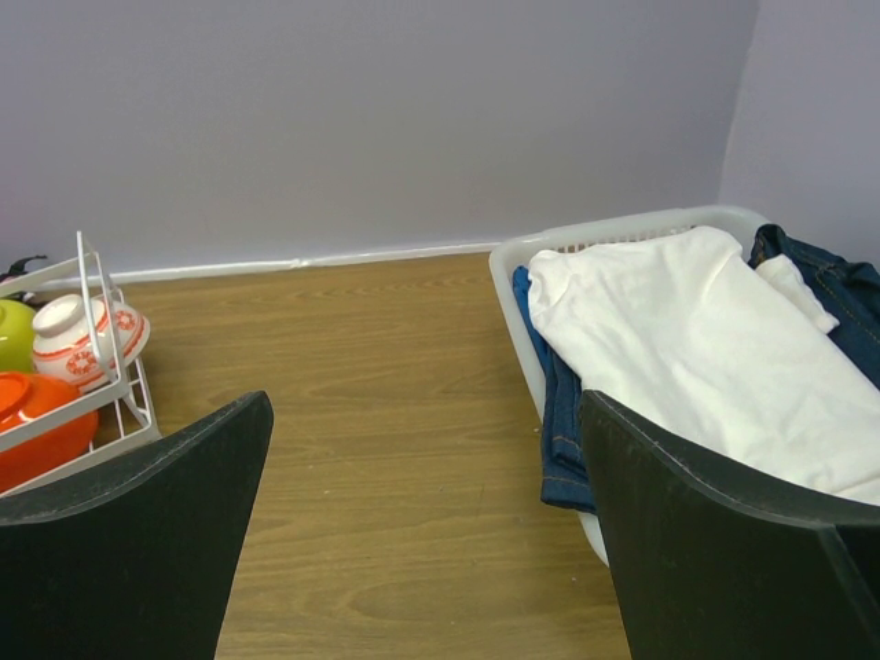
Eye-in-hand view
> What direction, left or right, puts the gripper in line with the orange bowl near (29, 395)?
Left.
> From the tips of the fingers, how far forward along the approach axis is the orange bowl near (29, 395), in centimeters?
Approximately 16.5 centimeters.
